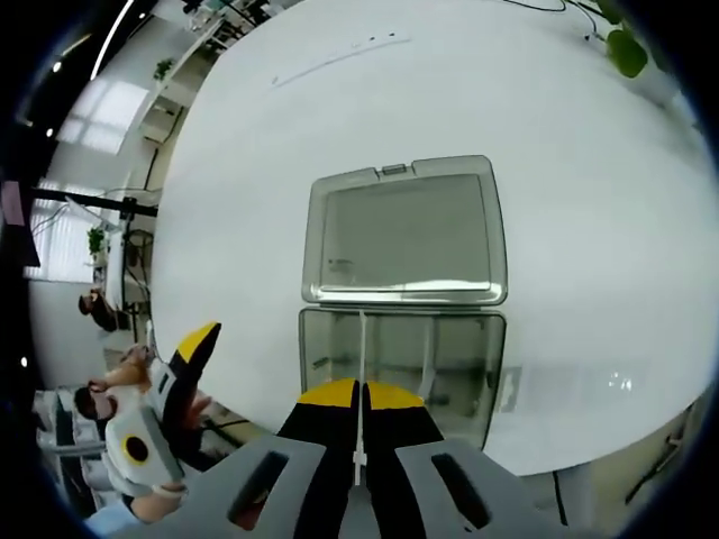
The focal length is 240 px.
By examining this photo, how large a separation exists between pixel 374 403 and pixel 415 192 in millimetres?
156

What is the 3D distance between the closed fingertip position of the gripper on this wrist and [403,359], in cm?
8.4

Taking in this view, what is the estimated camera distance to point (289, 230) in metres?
0.262

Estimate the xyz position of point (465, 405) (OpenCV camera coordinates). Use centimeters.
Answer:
(9.4, 11.8, 17.4)

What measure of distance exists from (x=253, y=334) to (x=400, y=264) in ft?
0.705

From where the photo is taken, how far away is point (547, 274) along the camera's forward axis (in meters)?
0.154

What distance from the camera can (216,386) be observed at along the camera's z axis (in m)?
0.323

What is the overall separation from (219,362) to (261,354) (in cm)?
11.4

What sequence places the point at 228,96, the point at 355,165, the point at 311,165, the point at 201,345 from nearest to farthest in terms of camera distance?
the point at 201,345
the point at 355,165
the point at 311,165
the point at 228,96

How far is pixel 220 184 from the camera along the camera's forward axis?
33.8 cm

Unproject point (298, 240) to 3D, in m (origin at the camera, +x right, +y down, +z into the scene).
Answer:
(-0.069, -0.037, 0.256)

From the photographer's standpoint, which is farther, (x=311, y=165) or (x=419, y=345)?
(x=311, y=165)

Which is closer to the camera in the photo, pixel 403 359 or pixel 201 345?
pixel 201 345

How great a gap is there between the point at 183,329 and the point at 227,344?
6.82 inches

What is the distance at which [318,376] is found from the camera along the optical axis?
0.689ft

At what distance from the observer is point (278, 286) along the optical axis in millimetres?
264

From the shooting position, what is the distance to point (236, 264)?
0.300 m

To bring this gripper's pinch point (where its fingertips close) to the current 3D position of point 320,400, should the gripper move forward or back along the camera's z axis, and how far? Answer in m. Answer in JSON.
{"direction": "back", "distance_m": 0.038}

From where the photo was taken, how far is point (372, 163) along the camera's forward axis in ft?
0.737

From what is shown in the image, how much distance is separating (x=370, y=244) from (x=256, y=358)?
21.5 centimetres

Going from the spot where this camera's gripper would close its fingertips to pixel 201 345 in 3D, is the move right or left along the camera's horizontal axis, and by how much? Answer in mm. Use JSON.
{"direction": "left", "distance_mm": 134}

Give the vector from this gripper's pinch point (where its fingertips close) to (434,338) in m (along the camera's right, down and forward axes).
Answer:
(0.059, -0.007, 0.066)

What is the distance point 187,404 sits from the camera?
16.1 centimetres

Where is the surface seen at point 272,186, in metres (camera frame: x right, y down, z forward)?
(-0.115, -0.114, 0.281)

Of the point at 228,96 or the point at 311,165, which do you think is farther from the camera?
the point at 228,96

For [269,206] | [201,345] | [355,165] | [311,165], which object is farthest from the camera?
[269,206]

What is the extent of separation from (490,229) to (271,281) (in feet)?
0.774
